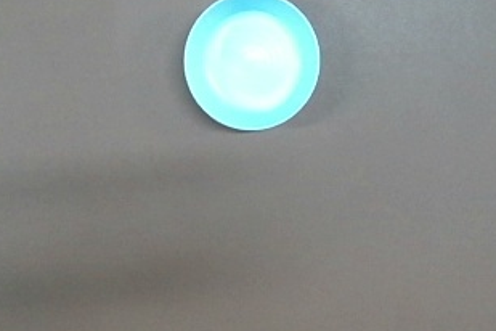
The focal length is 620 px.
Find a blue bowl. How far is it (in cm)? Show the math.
Location: (251, 50)
Endpoints: (185, 61), (320, 61)
Size in pixels = 320 - 185 = 135 px
Real size ≈ 12.3 cm
Distance from the camera = focal length × real size / size in pixels = 620 × 12.3 / 135 = 56.5 cm
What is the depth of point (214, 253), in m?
0.626
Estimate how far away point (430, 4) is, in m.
0.570
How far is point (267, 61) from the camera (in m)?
0.577
